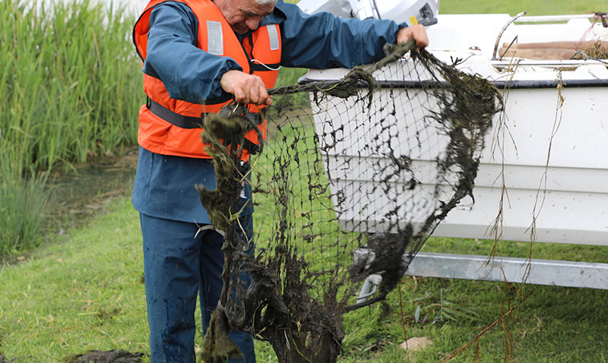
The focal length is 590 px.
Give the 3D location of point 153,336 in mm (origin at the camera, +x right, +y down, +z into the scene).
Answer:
(-674, 691, 2656)

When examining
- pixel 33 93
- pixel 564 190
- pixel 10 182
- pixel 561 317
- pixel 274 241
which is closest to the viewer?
pixel 274 241

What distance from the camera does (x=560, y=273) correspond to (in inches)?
116

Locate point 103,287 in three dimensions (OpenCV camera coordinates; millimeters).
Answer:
(-1455, 770, 4316)

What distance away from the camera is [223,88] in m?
1.92

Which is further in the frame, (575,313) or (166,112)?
(575,313)

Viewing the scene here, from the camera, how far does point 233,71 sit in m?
1.93

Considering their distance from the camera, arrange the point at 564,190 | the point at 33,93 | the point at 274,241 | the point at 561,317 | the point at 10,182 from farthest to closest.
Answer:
the point at 33,93
the point at 10,182
the point at 561,317
the point at 564,190
the point at 274,241

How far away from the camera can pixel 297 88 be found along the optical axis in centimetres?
219

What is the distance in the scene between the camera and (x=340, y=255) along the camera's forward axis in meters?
3.42

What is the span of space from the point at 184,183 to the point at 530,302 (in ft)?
8.50

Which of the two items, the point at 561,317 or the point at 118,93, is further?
the point at 118,93

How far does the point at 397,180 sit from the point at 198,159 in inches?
38.8

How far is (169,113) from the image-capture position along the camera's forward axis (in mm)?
2412

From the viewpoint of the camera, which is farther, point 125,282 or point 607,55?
point 125,282

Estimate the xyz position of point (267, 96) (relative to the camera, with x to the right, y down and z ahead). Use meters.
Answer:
(-0.12, -0.28, 1.96)

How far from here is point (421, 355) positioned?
3365 mm

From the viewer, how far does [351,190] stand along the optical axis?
3.02 meters

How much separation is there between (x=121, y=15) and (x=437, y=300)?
5550 millimetres

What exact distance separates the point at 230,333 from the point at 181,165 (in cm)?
83

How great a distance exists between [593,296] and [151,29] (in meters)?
3.39

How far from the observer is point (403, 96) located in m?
2.82

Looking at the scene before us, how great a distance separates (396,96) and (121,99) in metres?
5.03
